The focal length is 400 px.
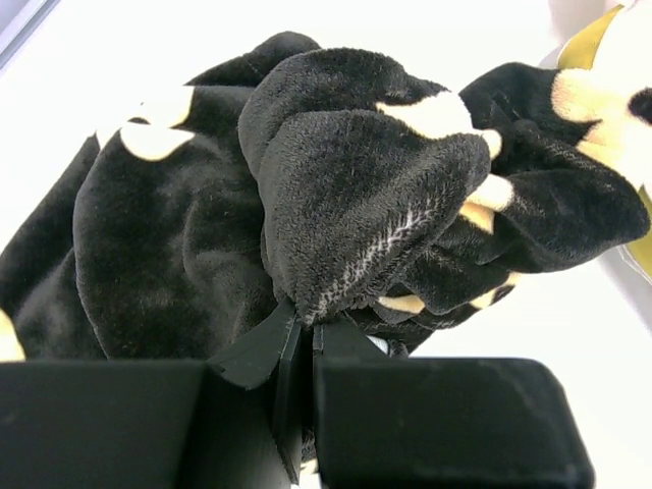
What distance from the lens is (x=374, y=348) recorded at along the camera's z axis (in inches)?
3.45

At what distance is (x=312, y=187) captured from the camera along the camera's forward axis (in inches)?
5.10

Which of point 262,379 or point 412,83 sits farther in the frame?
point 412,83

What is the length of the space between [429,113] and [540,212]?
0.210 feet

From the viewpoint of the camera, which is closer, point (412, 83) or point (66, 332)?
point (412, 83)

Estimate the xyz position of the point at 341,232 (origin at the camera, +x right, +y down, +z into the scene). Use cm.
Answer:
(0.4, -0.5, 12.0)

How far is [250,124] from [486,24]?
0.23m

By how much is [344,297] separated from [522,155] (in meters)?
0.12

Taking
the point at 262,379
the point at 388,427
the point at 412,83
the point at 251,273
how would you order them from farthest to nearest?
the point at 251,273
the point at 412,83
the point at 262,379
the point at 388,427

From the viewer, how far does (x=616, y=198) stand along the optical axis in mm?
166

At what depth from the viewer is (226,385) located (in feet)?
0.14

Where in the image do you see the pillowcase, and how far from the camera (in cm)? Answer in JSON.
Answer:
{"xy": [346, 194], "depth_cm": 12.6}

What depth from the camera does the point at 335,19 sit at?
301 mm

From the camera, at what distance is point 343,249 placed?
0.12m

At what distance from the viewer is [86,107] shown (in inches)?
12.74

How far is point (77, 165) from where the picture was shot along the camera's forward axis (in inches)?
10.97

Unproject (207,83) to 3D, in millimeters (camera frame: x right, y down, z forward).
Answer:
(-82, -113, 267)

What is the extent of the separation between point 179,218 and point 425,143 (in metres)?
0.16
